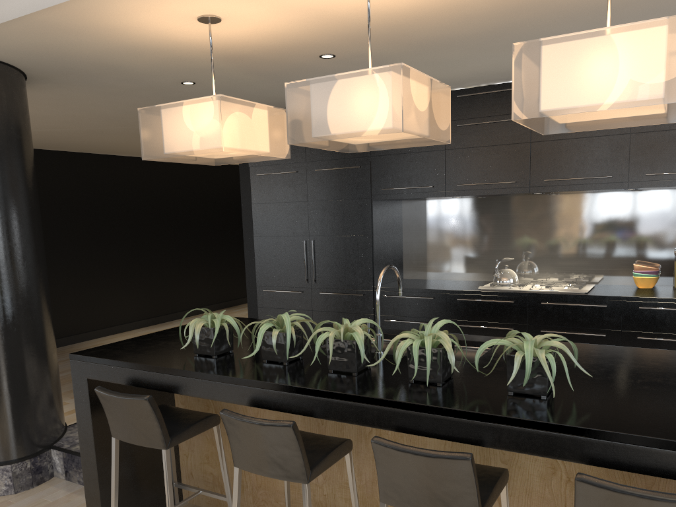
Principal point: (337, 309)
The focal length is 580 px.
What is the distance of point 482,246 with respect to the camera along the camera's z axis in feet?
18.6

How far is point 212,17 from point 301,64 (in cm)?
109

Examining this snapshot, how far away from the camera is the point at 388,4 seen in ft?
9.33

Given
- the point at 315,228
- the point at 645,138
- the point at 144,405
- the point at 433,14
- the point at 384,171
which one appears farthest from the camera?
the point at 315,228

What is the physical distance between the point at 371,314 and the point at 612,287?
84.3 inches

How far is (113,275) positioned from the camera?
354 inches

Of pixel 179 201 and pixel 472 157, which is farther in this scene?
pixel 179 201

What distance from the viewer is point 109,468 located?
124 inches

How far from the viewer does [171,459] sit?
3264 mm

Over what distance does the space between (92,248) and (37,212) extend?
16.2 feet

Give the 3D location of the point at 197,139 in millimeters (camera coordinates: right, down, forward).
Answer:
(-665, -804, 2761)

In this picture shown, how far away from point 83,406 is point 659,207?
463 cm

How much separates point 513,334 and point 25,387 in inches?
125

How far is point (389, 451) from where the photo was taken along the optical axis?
201 centimetres

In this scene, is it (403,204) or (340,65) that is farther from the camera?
(403,204)

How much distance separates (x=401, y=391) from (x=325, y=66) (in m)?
2.68

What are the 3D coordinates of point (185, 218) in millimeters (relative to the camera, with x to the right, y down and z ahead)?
(-2678, -1604, 10254)

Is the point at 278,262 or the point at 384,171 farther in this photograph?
the point at 278,262

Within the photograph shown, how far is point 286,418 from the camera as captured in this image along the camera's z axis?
3120 mm

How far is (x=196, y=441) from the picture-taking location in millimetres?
3496

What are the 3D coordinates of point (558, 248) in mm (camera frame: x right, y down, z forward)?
(2021, -556, 5333)

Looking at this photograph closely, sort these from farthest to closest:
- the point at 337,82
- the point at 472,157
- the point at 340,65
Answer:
the point at 472,157 → the point at 340,65 → the point at 337,82

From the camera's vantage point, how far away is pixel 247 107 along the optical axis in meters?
2.83
